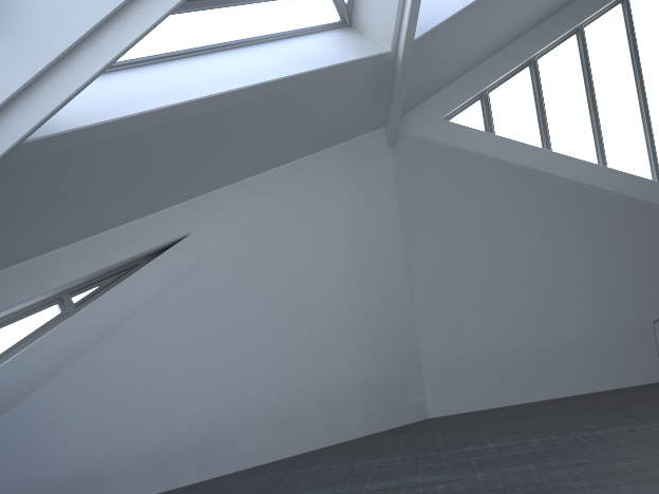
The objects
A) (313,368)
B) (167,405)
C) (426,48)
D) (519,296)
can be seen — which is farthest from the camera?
(519,296)

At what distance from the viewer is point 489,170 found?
64.5ft

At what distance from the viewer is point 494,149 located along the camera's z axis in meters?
19.8

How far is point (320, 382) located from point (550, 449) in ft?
17.2

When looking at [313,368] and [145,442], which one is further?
[313,368]

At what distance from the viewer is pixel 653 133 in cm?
2113

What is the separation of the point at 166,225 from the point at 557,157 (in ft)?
31.2

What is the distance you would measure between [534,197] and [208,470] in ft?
31.4

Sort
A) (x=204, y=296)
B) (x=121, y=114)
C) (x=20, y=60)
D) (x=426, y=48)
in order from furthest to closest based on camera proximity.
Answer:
(x=426, y=48)
(x=204, y=296)
(x=121, y=114)
(x=20, y=60)

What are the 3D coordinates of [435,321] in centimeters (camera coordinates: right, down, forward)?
(216, 151, 1902)

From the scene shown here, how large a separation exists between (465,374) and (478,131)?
201 inches

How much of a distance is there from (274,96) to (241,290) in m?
3.14

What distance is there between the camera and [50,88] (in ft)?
34.4

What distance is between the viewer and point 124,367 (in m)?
12.9

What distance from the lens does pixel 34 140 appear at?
1110 cm

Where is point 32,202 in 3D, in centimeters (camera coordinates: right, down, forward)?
(-366, -56, 1171)

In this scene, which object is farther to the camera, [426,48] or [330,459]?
[426,48]

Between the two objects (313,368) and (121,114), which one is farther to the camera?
(313,368)

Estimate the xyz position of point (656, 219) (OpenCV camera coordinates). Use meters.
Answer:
(7.17, -0.61, 20.24)

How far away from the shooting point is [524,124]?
67.7ft

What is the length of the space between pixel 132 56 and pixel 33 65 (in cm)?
323

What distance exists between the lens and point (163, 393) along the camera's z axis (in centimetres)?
1333

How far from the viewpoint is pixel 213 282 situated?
14.5 meters
